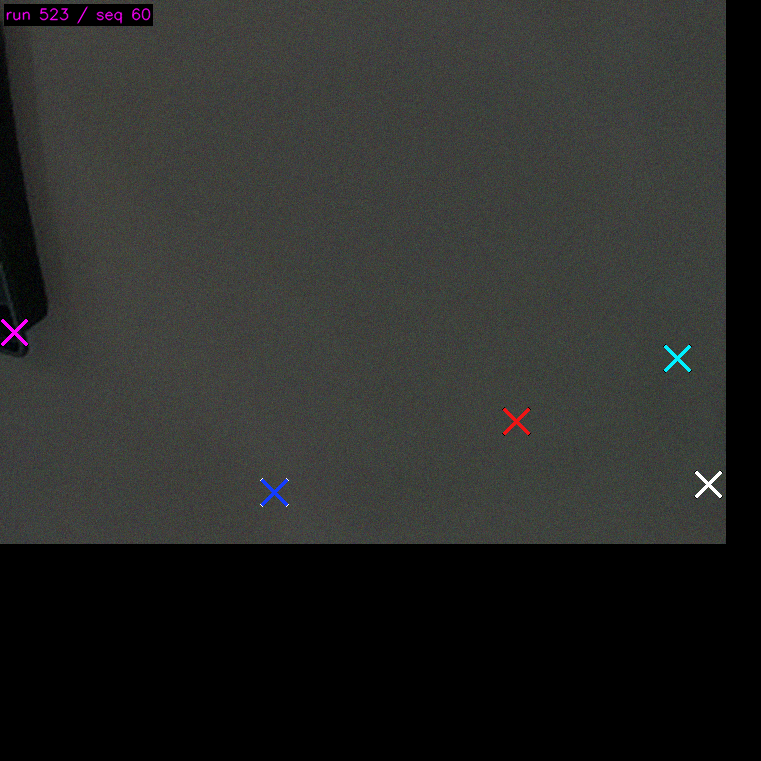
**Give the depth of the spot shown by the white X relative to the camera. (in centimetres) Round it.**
32 cm

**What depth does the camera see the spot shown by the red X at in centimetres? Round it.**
36 cm

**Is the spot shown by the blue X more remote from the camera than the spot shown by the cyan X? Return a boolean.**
true

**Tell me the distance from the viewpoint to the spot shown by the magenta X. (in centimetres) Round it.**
49 cm

